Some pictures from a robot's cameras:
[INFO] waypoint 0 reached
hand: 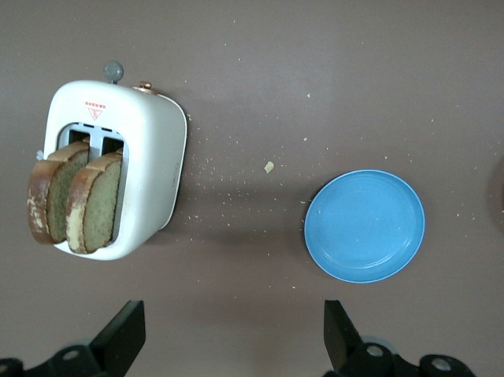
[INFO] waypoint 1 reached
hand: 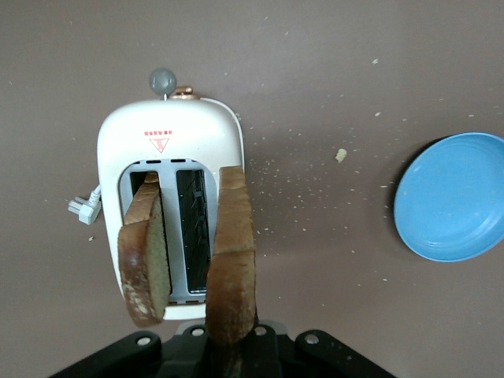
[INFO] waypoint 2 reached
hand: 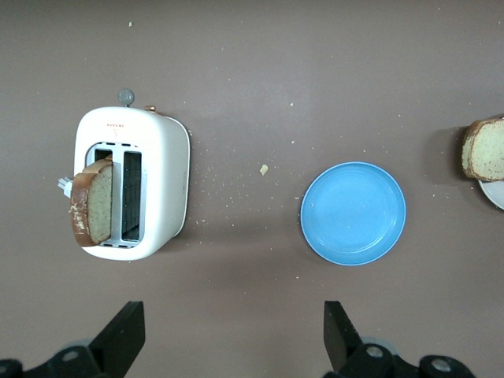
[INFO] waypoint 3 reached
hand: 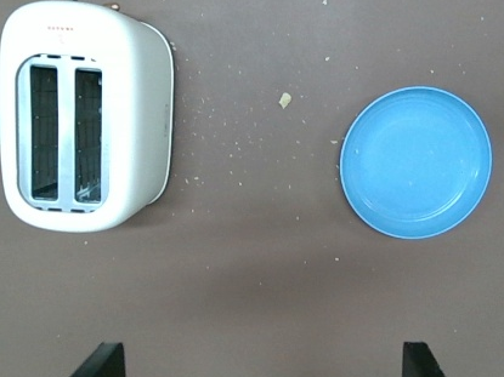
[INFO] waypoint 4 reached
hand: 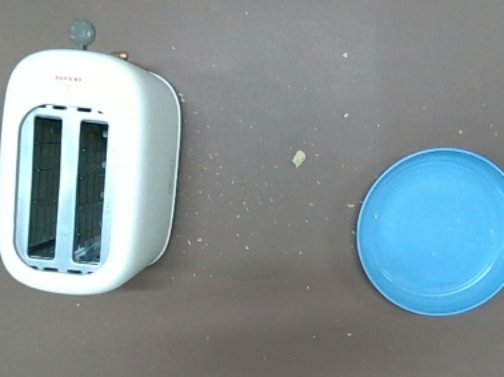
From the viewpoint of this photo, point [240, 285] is 62.9 cm away.
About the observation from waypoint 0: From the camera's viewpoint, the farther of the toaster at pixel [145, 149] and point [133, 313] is the toaster at pixel [145, 149].
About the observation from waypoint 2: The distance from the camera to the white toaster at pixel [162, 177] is 43.1 cm.
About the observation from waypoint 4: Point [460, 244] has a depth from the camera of 60.5 cm.
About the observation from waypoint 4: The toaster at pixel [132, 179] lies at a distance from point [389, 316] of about 35.7 cm.
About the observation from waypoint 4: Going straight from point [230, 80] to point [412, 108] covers 21.7 cm.
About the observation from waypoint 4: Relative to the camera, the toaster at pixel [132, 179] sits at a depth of 46.3 cm.
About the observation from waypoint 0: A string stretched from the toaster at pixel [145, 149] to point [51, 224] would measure 12.5 cm.
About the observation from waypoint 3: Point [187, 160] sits 62.2 cm from the camera.
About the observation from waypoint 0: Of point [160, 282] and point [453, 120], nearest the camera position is point [453, 120].
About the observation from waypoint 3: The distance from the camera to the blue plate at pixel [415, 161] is 60.2 cm.
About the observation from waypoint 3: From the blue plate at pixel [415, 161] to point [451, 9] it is 19.9 cm.
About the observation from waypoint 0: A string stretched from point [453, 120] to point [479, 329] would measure 38.6 cm.
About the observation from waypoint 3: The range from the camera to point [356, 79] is 59.0 cm.
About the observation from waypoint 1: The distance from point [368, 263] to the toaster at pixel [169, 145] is 37.3 cm.
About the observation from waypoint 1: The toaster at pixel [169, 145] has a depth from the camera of 26.4 cm.
